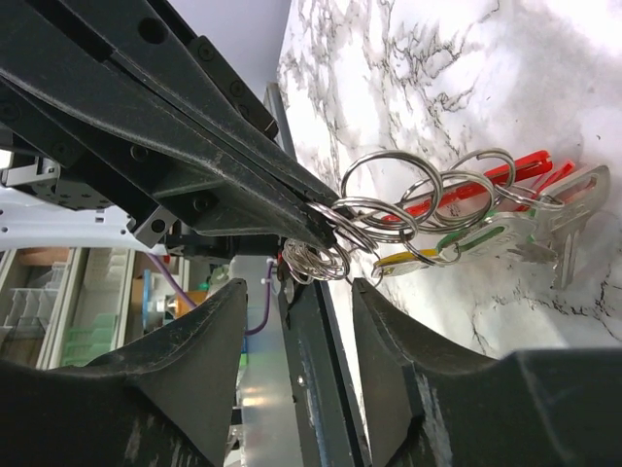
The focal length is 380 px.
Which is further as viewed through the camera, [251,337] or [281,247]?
[251,337]

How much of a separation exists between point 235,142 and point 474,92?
0.441 ft

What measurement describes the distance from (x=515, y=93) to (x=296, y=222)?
12.2 centimetres

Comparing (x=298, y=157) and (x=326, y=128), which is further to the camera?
(x=298, y=157)

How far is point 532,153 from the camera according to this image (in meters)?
0.152

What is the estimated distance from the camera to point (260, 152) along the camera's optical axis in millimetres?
104

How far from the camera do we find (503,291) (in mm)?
164

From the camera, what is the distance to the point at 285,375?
483 millimetres

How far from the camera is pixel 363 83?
30.1cm

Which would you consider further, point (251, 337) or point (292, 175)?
point (251, 337)

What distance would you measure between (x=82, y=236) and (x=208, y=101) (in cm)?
35.8

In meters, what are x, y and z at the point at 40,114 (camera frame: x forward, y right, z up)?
(0.125, -0.091, 0.040)

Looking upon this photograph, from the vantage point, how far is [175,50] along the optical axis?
0.113 meters

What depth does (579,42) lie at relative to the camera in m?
0.135

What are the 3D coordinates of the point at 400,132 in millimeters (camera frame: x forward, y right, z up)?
(247, 56, 66)

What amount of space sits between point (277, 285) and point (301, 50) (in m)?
0.308

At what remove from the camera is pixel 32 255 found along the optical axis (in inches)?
86.76
